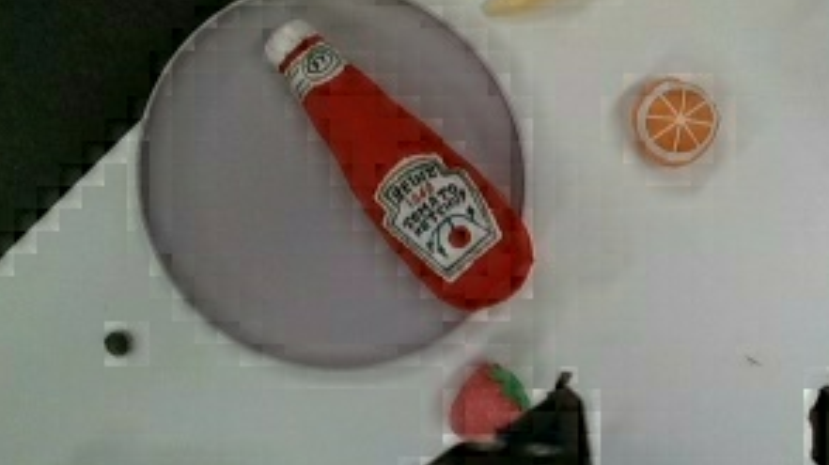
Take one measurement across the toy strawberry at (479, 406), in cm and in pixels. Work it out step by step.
Actual size ≈ 5.2 cm
Edges: (454, 431), (512, 374)
Size in the image = √((512 − 454)² + (431 − 374)²) = 81 px
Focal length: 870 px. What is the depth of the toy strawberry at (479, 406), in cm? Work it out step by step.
Depth = focal length × actual size / size in the image = 870 × 5.2 / 81 = 55.9 cm
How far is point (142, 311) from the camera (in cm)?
54.1
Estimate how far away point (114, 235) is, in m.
0.537
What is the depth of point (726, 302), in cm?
56.9
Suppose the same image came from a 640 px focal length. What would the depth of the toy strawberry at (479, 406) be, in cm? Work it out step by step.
Depth = focal length × actual size / size in the image = 640 × 5.2 / 81 = 41.1 cm
